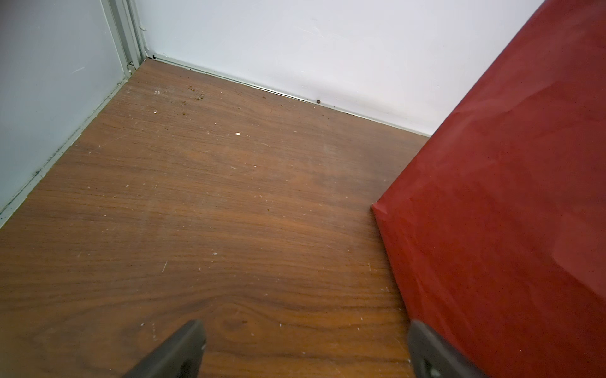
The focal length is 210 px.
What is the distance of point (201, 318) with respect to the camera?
16.9cm

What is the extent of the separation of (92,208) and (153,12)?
1.059 ft

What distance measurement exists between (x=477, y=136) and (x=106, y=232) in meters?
0.322

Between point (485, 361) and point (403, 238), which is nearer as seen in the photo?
point (485, 361)

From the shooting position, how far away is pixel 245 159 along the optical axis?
0.933 feet

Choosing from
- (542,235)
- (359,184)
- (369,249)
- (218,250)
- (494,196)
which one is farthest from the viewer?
(359,184)

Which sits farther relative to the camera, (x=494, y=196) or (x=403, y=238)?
(x=403, y=238)

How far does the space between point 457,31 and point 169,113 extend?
509 millimetres

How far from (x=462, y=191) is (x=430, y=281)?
8.0 cm

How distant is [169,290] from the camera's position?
6.87 inches

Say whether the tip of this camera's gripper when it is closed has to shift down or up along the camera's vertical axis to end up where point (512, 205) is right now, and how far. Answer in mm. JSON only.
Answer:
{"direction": "up", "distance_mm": 45}

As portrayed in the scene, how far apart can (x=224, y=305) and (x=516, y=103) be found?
10.19 inches

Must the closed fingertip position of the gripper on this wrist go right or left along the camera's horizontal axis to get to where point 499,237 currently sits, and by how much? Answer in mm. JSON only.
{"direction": "right", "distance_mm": 135}

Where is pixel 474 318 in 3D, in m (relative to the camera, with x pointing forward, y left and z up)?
(0.155, -0.126, -0.083)

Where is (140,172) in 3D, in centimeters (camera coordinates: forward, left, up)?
(23.1, 17.8, 2.5)

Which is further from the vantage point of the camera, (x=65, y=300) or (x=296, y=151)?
(x=296, y=151)

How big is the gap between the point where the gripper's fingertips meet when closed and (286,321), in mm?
104

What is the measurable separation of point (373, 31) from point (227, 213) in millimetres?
387

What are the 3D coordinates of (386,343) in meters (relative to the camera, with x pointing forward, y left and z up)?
(0.197, -0.077, -0.128)

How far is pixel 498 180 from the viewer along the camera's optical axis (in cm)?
15.0

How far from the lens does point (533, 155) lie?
132 mm

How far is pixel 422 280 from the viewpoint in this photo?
0.662 feet

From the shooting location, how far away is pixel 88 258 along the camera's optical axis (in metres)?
0.173

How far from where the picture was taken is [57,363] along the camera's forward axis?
13.5 centimetres

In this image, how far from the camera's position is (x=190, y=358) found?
7.4 centimetres

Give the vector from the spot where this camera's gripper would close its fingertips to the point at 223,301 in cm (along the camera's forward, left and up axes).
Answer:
(8.5, 6.7, -3.3)

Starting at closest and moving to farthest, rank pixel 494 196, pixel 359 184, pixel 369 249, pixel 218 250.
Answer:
pixel 494 196
pixel 218 250
pixel 369 249
pixel 359 184
